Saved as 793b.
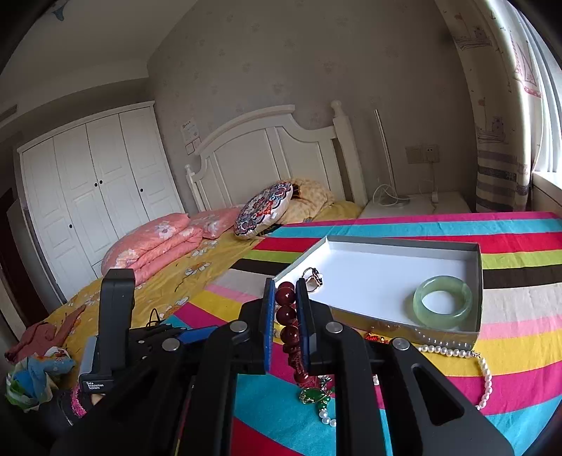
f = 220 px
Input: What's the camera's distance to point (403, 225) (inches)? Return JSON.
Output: {"answer_in": 16.7}
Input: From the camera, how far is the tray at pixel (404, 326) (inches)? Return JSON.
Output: {"answer_in": 6.9}
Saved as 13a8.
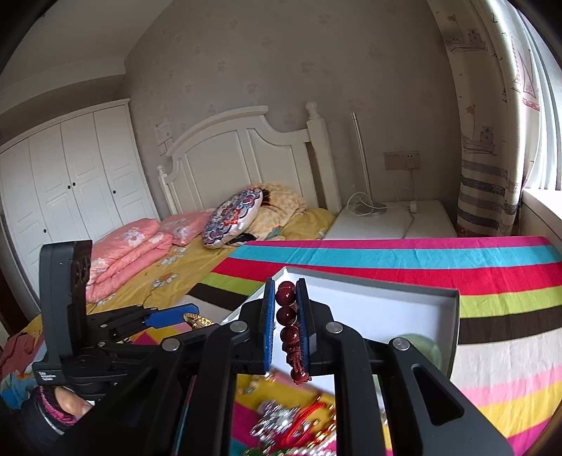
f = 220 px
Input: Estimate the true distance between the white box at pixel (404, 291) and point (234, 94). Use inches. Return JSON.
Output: {"answer_in": 53.0}
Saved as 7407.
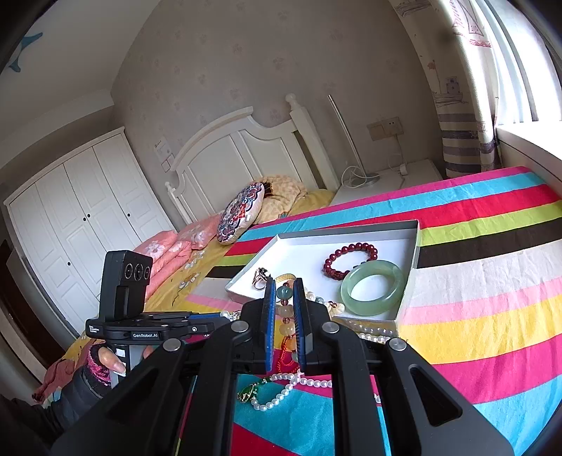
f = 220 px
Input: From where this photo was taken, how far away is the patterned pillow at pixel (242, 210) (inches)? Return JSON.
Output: {"answer_in": 39.9}
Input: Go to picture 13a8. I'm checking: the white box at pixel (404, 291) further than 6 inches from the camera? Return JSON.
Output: {"answer": true}
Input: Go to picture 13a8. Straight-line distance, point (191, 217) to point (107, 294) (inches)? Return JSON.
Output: {"answer_in": 32.7}
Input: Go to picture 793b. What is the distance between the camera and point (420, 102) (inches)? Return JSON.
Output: {"answer_in": 29.4}
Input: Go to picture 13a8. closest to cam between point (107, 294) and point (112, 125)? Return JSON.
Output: {"answer": "point (107, 294)"}
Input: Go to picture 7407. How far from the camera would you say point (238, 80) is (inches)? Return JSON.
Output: {"answer_in": 42.1}
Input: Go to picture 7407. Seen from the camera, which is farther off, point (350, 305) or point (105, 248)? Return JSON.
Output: {"answer": "point (105, 248)"}
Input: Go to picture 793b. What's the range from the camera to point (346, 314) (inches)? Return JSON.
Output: {"answer_in": 9.0}
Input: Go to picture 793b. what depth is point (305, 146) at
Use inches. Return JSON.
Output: {"answer_in": 46.1}
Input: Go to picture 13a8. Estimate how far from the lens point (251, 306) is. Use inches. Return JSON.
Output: {"answer_in": 3.7}
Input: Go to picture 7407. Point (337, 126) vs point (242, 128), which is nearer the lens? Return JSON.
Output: {"answer": "point (337, 126)"}
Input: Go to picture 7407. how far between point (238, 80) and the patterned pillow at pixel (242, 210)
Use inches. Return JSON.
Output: {"answer_in": 32.6}
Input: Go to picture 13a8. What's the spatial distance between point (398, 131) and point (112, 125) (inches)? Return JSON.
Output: {"answer_in": 98.6}
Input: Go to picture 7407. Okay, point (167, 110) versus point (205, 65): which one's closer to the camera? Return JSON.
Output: {"answer": "point (205, 65)"}
